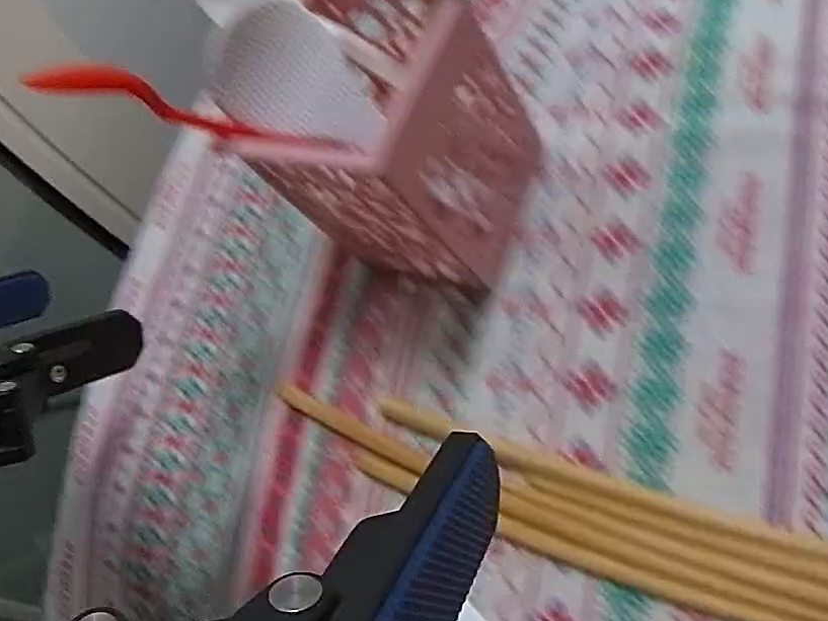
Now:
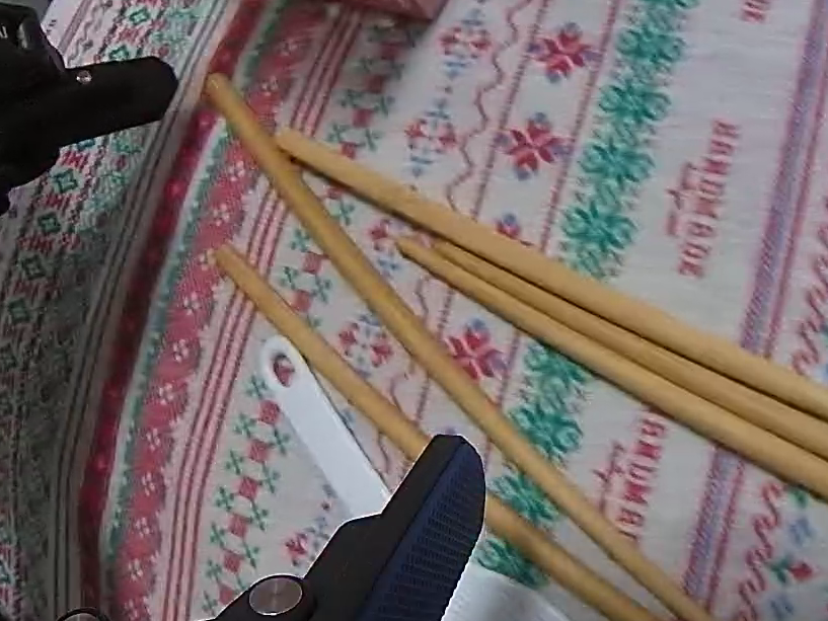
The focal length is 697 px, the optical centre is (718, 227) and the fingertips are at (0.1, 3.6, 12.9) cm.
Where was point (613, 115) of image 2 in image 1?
[647, 357]
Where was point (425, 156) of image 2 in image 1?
[509, 401]
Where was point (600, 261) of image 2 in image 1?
[656, 469]
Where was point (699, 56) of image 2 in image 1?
[705, 304]
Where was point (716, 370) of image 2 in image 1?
[748, 537]
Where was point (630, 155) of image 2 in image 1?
[665, 386]
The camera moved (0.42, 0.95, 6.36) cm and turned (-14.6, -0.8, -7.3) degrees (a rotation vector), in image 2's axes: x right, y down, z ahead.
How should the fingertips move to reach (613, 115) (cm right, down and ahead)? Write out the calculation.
Same point in image 1: (647, 357)
Lens distortion: too large to triangulate
Depth ≈ 17.0 cm
Right of the camera = (x − centre x) × depth ÷ focal length = (613 − 718) × 17.0 ÷ 697 = -2.6 cm
Down from the camera = (y − centre y) × depth ÷ focal length = (115 − 227) × 17.0 ÷ 697 = -2.7 cm
Offset = (right, down, depth) − fingertips = (-2.6, -2.7, 17.0) − (0.1, 3.6, 12.9) = (-2.7, -6.3, 4.1) cm
Is that point where the fingertips would close? no
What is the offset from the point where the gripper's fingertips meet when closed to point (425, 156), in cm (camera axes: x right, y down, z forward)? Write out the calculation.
Same point in image 1: (509, 401)
Lens distortion: large, but it has little effect on this depth
With the camera's turn undone = (509, 401) rotated by (14.6, 0.8, 7.3) degrees = (516, 194)
Shift in x = 516 − 425 = 91 px
Pixels from centre = 516 − 718 = -202 px
Depth = (focal length × move right − pixels from centre × move ahead) ÷ shift = (697 × 0.42 − (-202) × 6.36) ÷ 91 = (292.74 − (-1284.72)) ÷ 91 = 1577.46 ÷ 91 = 17.3 cm
Right of the camera ≈ -7.8 cm
Down from the camera ≈ -1.9 cm
Offset = (right, down, depth) − fingertips = (-7.8, -1.9, 17.3) − (0.1, 3.6, 12.9) = (-7.9, -5.5, 4.4) cm
Is that point where the fingertips would close? no
